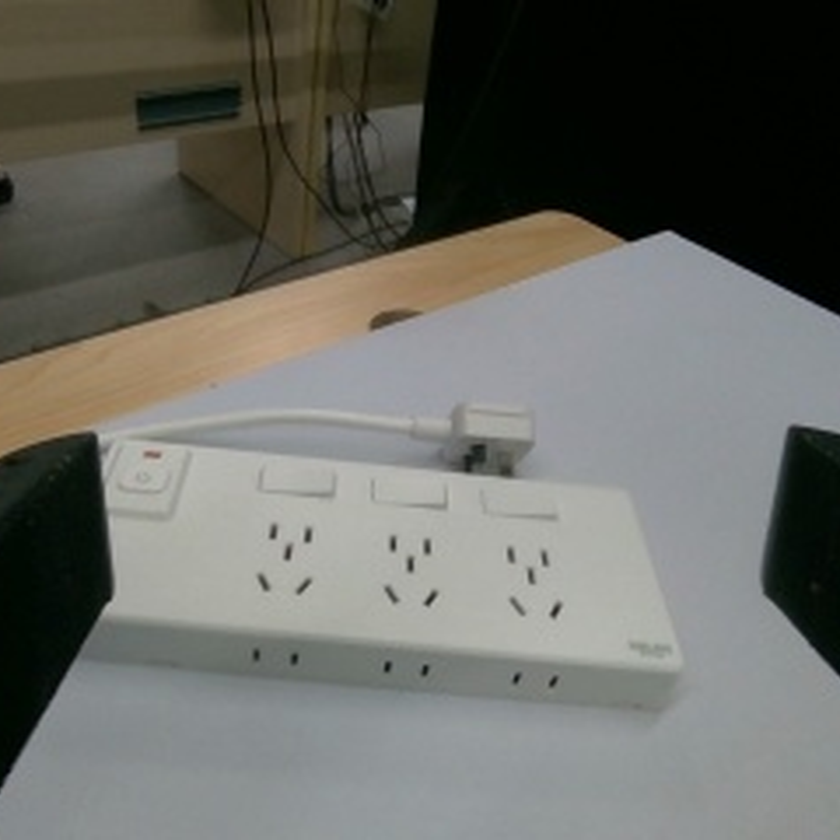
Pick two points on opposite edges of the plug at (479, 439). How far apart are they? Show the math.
Actual size ~ 3.6 cm
Edges: (449, 439), (533, 439)
Size in the image = 533 - 449 = 84 px
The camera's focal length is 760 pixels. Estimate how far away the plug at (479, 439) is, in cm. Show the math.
Distance = focal length * actual size / size in the image = 760 * 3.6 / 84 = 32.6 cm
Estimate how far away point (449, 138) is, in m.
1.403
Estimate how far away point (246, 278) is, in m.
1.733
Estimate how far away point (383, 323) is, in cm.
48.3
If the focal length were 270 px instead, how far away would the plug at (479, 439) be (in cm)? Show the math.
Distance = focal length * actual size / size in the image = 270 * 3.6 / 84 = 11.6 cm
